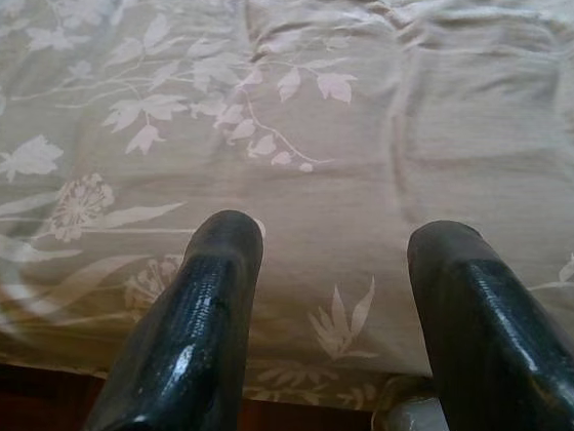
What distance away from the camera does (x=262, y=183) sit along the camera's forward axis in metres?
0.335

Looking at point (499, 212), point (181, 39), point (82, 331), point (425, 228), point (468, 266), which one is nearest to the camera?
point (468, 266)

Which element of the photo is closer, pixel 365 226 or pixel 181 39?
pixel 365 226

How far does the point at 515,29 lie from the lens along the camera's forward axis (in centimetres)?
37.0

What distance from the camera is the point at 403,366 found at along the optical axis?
0.301 meters

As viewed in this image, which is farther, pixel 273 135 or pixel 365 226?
pixel 273 135

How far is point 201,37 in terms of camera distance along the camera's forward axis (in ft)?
1.375

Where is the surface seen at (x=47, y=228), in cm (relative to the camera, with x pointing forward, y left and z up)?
(34.7, 19.8, -1.1)

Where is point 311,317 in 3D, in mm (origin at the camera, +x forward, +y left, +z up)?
(302, -17, -75)

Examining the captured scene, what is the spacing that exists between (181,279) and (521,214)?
0.291 meters

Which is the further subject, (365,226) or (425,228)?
(365,226)

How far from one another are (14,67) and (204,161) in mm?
242

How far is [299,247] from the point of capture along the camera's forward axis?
30.8 cm

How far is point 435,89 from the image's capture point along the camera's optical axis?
352 millimetres

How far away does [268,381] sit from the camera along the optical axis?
15.40 inches

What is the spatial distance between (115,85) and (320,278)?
0.899ft

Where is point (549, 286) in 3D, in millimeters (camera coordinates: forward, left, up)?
(273, -179, -49)

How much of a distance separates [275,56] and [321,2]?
0.085 metres

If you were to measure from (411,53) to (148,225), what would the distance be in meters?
0.276

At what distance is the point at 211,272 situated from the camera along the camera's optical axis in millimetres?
71

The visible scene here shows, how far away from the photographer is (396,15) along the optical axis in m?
0.398

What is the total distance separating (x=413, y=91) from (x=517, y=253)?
0.527 feet

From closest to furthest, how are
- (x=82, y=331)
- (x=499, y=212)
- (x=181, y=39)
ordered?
(x=499, y=212) → (x=82, y=331) → (x=181, y=39)
